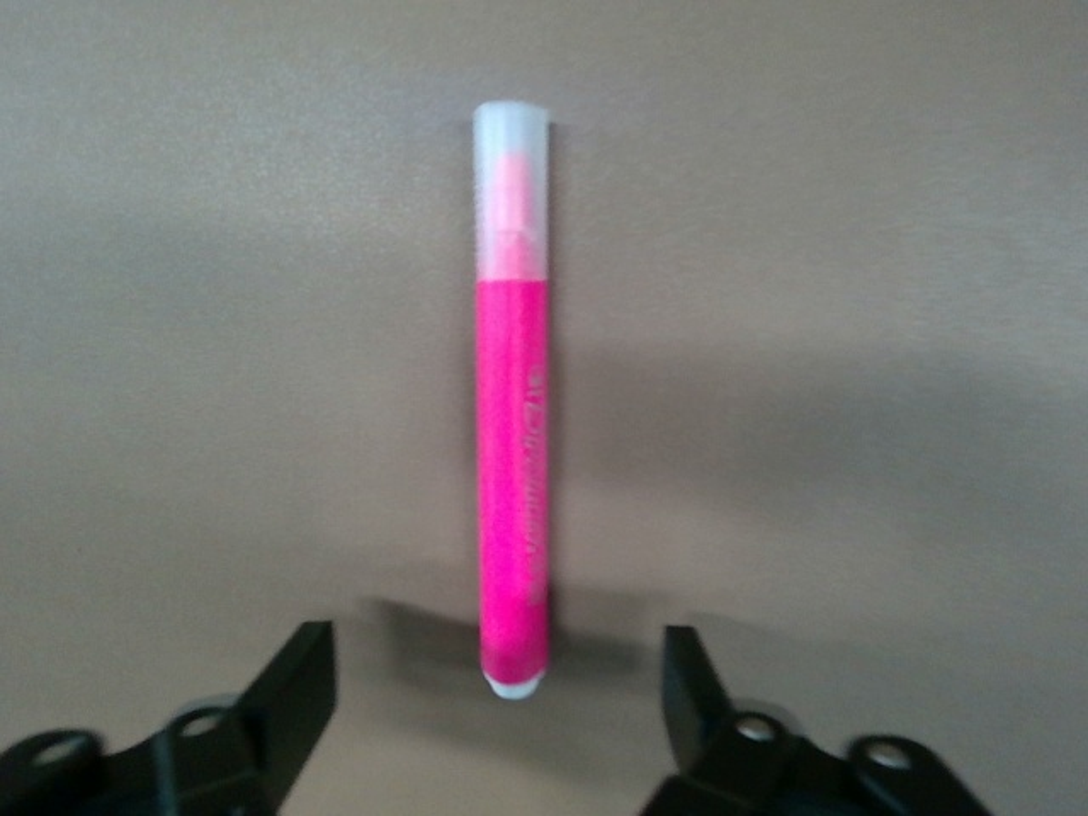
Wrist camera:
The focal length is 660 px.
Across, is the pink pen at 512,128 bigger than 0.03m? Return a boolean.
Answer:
False
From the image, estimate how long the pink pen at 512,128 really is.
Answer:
Roughly 13.2cm.
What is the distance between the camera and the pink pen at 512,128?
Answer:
It's about 13.2cm away.
